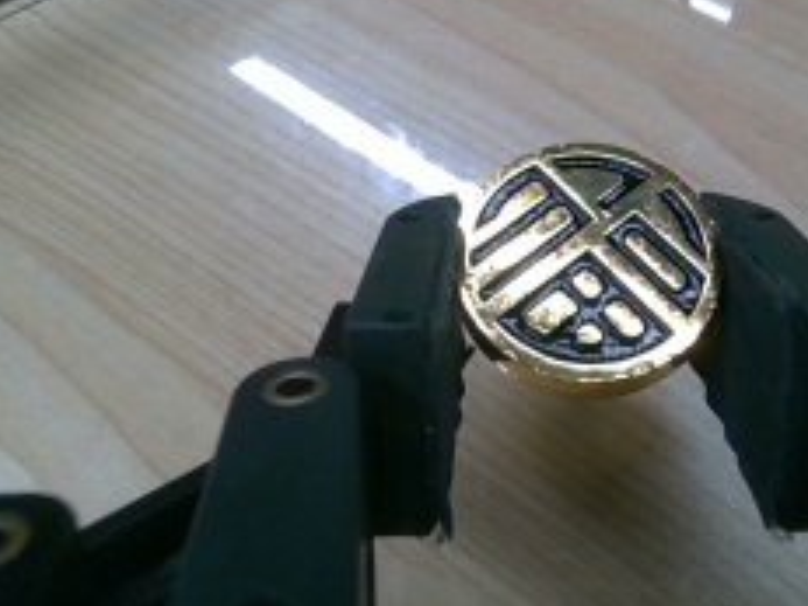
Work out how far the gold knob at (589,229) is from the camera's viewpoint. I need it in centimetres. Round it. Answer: Its depth is about 9 cm.
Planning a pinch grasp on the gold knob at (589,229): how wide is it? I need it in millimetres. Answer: Probably around 29 mm.
